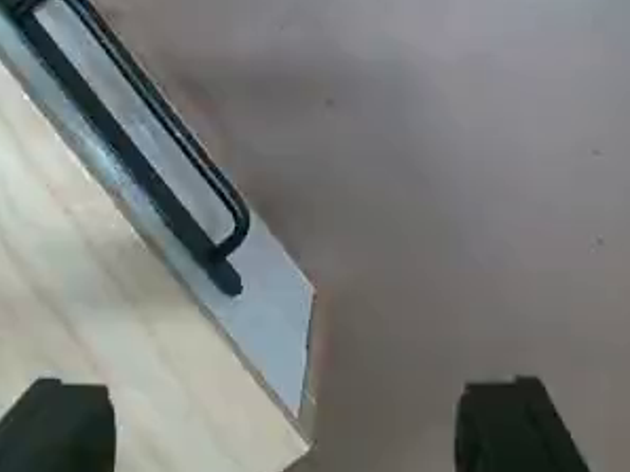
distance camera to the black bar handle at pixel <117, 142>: 0.414 metres
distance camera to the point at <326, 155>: 0.581 metres
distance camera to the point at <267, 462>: 0.414 metres
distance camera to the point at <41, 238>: 0.387 metres
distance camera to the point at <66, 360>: 0.403 metres
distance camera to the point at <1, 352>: 0.403 metres
